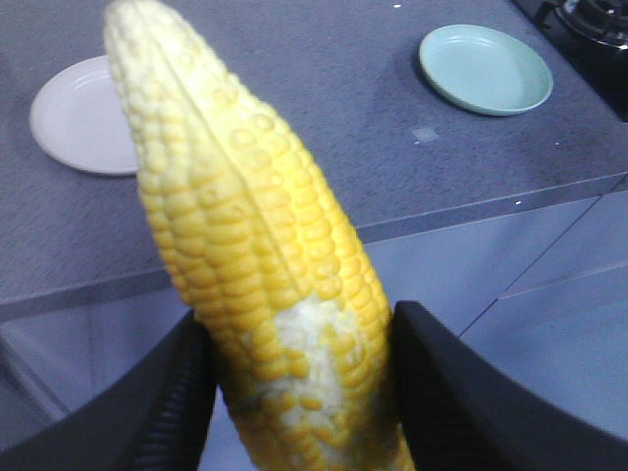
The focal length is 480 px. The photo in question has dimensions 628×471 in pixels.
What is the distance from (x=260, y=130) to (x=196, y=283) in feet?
0.110

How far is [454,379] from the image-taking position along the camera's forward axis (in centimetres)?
8.3

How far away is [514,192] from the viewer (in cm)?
61.9

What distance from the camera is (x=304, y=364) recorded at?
95mm

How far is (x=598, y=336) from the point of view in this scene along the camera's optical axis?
5.094 ft

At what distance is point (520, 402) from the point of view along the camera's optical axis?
2.97 inches

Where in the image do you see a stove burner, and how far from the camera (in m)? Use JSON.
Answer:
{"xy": [590, 19], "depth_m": 0.817}

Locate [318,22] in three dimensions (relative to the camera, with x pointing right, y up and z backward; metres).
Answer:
(0.025, 0.304, -0.771)

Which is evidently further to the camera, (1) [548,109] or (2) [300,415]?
(1) [548,109]

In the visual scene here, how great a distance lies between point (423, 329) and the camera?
0.327 ft

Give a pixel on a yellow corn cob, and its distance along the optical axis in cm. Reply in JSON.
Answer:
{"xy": [245, 255], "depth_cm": 9.3}

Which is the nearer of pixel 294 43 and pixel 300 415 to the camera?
pixel 300 415

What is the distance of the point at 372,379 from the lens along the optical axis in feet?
0.270

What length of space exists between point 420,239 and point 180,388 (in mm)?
560

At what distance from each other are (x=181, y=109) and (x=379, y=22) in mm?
769

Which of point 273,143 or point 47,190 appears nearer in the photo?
point 273,143

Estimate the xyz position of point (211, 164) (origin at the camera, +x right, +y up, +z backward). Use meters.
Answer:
(-0.017, 0.009, -0.092)

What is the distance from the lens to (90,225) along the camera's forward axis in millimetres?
521

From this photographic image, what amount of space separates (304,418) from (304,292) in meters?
0.025
